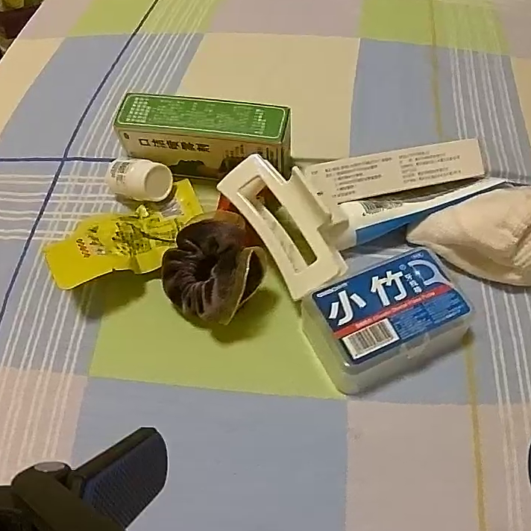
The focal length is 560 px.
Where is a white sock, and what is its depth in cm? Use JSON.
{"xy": [504, 236], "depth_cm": 31.6}
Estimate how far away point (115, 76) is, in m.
0.43
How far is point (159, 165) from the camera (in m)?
0.34
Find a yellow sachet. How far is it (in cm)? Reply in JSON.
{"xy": [104, 247], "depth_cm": 31.0}
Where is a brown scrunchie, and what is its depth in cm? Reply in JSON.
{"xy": [209, 280], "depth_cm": 29.4}
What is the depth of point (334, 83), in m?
0.44
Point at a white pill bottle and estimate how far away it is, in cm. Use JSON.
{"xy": [140, 180], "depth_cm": 33.0}
